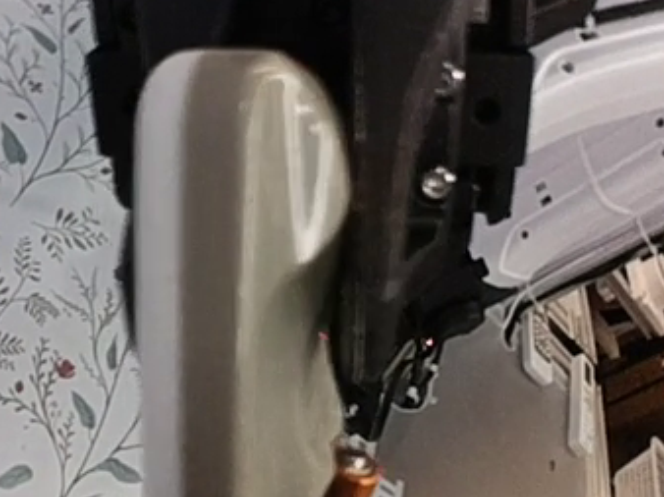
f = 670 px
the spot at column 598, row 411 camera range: 92 centimeters.
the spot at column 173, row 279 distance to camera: 7 centimeters.
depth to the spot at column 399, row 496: 52 centimeters.
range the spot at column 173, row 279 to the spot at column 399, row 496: 50 centimeters.
